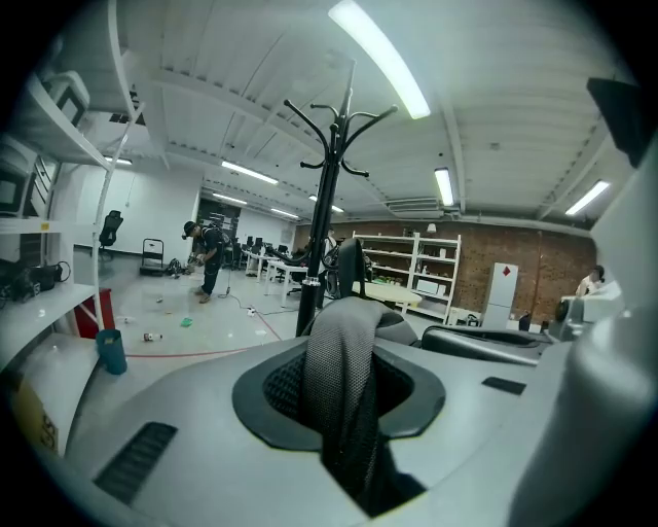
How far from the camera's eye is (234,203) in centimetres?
466.9

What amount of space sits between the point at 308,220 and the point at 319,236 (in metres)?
4.495

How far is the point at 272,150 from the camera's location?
94.21 inches

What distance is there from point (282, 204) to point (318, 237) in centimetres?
506.9

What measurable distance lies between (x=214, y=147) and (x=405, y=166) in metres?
3.678

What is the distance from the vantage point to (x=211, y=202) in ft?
14.273

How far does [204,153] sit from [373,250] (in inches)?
188.79

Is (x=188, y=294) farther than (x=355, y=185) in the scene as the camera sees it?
No

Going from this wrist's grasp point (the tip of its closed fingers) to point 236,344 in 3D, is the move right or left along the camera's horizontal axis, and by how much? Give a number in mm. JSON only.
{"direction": "left", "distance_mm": 1012}

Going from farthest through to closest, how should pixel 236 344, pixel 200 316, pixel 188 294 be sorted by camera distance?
1. pixel 188 294
2. pixel 200 316
3. pixel 236 344

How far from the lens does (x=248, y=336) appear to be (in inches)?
61.97

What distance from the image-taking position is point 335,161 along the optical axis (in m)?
0.403

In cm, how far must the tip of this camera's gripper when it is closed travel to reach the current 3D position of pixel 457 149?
241.5

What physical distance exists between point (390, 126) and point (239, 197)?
15.847ft

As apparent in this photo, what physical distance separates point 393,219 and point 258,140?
380.0 centimetres

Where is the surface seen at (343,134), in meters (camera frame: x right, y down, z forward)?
(0.036, -0.399, 0.403)

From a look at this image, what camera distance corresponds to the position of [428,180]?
8.184 ft

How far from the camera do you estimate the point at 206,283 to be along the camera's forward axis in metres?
2.209

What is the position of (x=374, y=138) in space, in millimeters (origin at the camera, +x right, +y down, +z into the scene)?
(604, -1766, 1829)

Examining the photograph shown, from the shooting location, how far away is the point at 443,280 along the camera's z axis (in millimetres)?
3153

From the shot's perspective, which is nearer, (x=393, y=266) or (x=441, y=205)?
(x=441, y=205)

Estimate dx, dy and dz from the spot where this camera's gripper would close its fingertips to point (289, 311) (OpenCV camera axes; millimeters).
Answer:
(-746, 794, 2444)

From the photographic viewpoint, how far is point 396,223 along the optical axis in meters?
4.195

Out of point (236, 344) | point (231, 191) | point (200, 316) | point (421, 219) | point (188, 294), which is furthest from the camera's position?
point (231, 191)

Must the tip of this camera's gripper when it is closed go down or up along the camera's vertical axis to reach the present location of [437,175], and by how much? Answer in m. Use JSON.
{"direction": "up", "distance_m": 1.287}

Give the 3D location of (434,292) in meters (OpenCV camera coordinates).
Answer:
(2.257, 0.679, 3.047)

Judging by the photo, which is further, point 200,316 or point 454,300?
point 454,300
